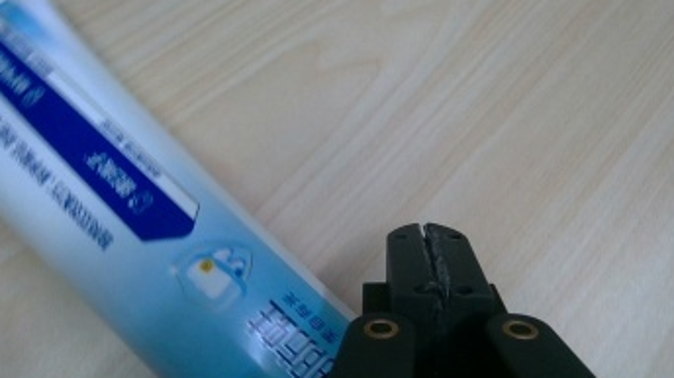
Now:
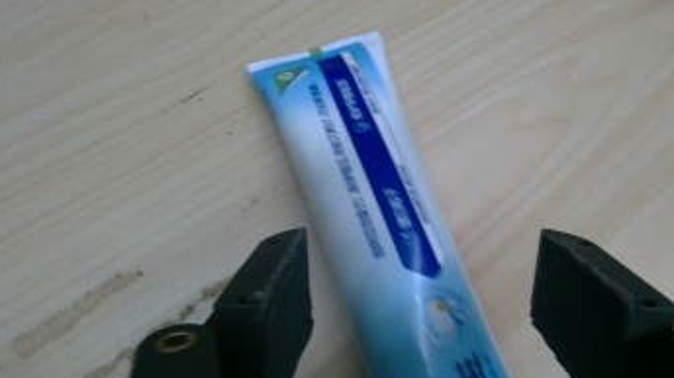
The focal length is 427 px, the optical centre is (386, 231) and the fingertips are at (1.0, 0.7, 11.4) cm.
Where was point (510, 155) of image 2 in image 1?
[308, 111]
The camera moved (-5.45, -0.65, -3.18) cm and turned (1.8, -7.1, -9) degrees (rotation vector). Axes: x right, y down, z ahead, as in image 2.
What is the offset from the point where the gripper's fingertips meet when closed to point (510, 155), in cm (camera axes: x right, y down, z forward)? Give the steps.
Same point in image 1: (308, 111)
Lens distortion: small
With the camera's turn undone = (308, 111) rotated by (-1.8, 7.1, 9) degrees = (380, 120)
Shift in x = 380 - 510 = -130 px
Pixels from centre = 380 - 386 = -6 px
Depth = (focal length * move right - pixels from centre * move ahead) / shift = (427 * (-5.45) - (-6) * (-3.18)) / (-130) = (-2327.15 - 19.08) / (-130) = -2346.23 / (-130) = 18.0 cm
Right of the camera = (x - centre x) * depth / focal length = (510 - 386) * 18.0 / 427 = 5.2 cm
Down from the camera = (y - centre y) * depth / focal length = (155 - 231) * 18.0 / 427 = -3.2 cm
From the fingertips = (right, down, depth) - fingertips = (5.2, -3.2, 18.0) - (1.0, 0.7, 11.4) = (4.2, -3.9, 6.6) cm
If I closed now, would that point be between the fingertips? no
